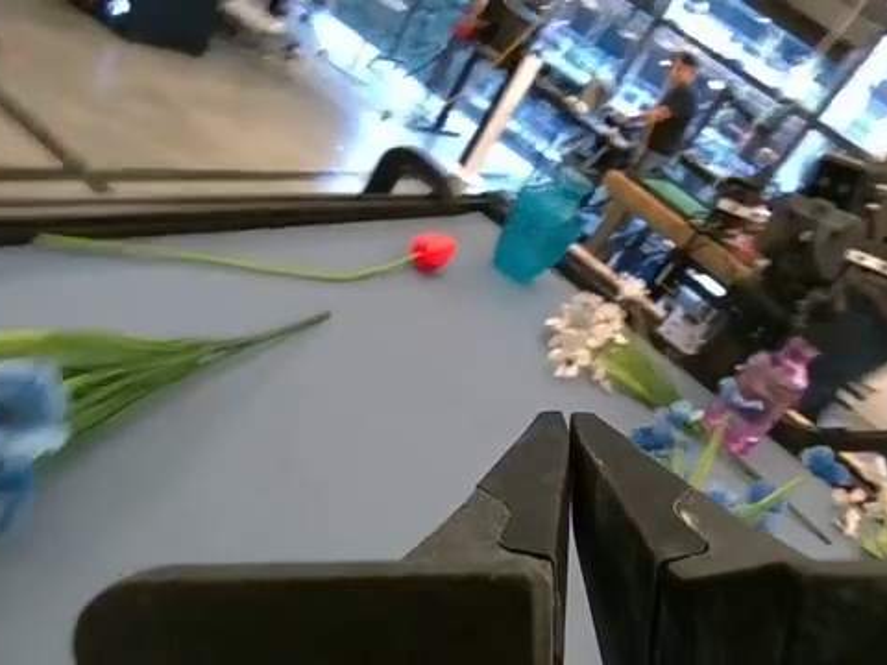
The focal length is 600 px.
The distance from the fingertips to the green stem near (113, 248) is 34.6 centimeters.
